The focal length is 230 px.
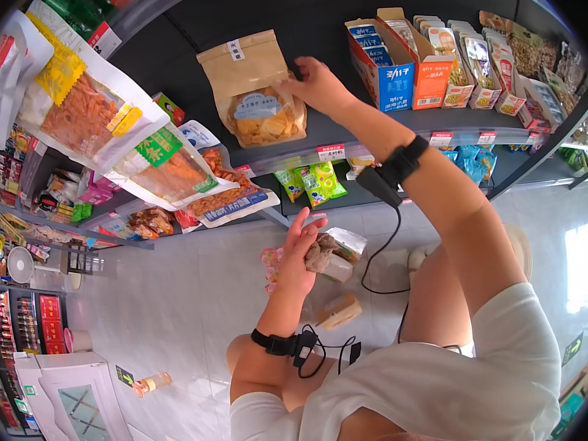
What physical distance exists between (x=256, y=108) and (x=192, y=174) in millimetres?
156

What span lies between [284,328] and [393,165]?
30.8 centimetres

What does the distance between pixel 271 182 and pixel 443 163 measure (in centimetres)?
66.9

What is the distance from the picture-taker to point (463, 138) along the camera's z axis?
33.6 centimetres

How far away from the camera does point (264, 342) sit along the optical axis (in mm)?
346

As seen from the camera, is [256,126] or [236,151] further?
[236,151]

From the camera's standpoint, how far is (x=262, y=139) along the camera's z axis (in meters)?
0.424

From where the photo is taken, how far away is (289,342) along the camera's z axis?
0.354 meters

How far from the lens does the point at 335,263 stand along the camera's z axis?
0.650 meters

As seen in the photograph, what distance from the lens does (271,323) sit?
1.171ft

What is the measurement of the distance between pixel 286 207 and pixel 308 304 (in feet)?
1.306

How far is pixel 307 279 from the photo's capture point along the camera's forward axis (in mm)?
385

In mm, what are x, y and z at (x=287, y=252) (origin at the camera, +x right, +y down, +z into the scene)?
(-12, 55, 385)

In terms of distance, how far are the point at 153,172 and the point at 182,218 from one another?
684 mm

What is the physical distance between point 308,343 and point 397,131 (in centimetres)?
36.2

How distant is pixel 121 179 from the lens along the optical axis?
0.928 feet

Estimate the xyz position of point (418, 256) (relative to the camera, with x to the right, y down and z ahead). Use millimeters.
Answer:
(463, 127, 736)

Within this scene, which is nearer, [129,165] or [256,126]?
[129,165]

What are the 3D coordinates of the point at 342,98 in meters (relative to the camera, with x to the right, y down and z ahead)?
(0.066, -0.164, 0.267)

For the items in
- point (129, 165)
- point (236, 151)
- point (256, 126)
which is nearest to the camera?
point (129, 165)

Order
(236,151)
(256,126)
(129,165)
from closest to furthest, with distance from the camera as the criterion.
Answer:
(129,165) < (256,126) < (236,151)

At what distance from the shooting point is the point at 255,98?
0.343 meters
